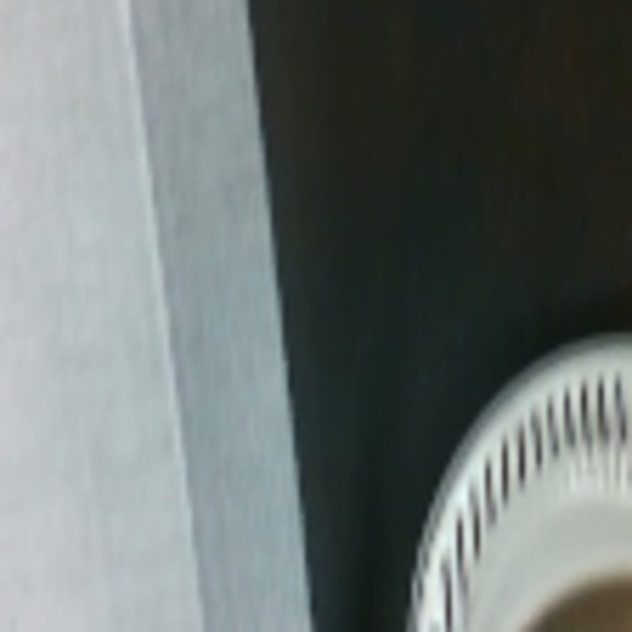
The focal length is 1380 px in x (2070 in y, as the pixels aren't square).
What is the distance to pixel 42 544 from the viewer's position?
52.1cm

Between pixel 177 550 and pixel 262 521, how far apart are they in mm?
33

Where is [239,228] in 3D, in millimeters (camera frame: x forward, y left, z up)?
(496, 27, 21)

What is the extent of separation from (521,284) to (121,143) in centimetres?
14.6

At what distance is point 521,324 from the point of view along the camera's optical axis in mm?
485

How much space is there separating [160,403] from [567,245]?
0.15 m

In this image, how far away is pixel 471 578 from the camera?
0.47m

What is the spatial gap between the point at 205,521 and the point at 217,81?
0.351 ft

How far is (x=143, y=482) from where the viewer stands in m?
0.51

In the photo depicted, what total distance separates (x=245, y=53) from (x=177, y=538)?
0.12 meters

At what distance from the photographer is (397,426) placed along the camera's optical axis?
1.623 ft

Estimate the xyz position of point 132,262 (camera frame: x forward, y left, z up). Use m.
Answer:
(0.504, 0.066, 0.013)

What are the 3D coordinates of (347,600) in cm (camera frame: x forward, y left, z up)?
(50.4, -1.1, -6.9)

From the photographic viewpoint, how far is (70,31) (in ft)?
1.63

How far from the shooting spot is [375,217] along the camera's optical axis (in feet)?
1.60

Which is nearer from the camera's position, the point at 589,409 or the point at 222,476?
the point at 589,409

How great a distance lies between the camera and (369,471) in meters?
0.50

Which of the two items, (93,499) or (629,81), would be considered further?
(93,499)

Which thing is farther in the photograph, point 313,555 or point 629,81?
point 313,555

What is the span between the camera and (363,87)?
1.586 ft

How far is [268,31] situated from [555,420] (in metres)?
0.14
